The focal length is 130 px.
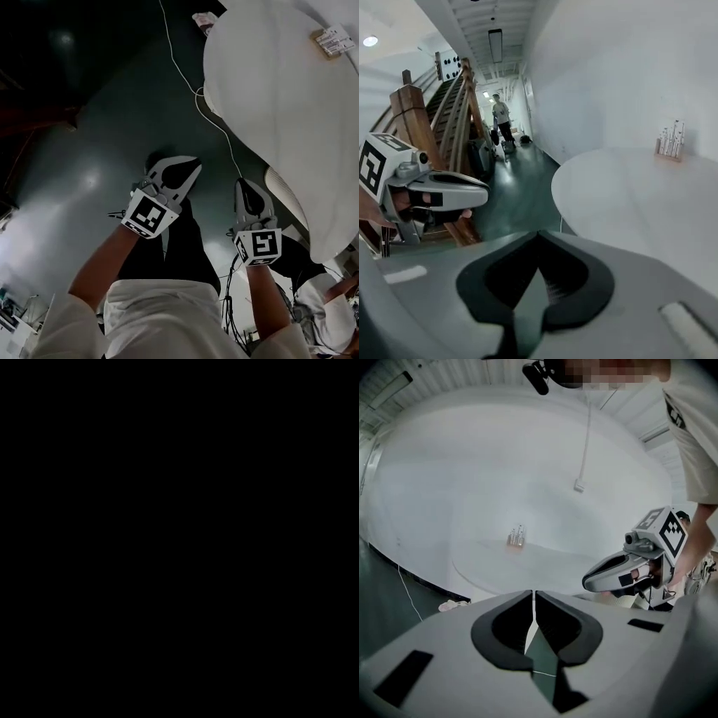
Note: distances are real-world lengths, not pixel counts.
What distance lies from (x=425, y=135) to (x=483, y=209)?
1141 mm

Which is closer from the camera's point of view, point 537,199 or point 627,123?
point 627,123

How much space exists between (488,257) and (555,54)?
1.73 m

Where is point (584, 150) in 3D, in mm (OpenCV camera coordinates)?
(464, -288, 1214)

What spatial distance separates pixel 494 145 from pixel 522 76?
7.057ft

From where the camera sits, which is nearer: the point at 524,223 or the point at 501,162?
the point at 524,223

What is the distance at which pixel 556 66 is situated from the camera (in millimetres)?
1123

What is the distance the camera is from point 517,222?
132.4 centimetres

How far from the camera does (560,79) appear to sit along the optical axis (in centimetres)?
117.6

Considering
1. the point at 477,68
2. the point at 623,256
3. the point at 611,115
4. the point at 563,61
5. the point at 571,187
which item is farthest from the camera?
the point at 477,68

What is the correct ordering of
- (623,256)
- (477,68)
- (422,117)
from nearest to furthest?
(623,256), (422,117), (477,68)

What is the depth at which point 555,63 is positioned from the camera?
1.13m

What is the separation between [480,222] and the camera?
1.35m

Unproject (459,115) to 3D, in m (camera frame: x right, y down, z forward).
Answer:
(-1.072, -0.851, 1.421)

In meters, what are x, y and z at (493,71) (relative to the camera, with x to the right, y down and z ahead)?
(-1.324, -3.087, 2.820)

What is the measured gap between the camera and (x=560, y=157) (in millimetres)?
1992

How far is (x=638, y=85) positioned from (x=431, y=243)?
2.28 meters

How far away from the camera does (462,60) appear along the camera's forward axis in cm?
161.4

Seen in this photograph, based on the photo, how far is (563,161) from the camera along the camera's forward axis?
1.90 metres

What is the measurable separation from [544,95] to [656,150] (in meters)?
1.96

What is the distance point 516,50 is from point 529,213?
10.993 feet

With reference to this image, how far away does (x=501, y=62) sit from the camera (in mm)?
2215

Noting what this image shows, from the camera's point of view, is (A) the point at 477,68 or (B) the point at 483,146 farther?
(A) the point at 477,68
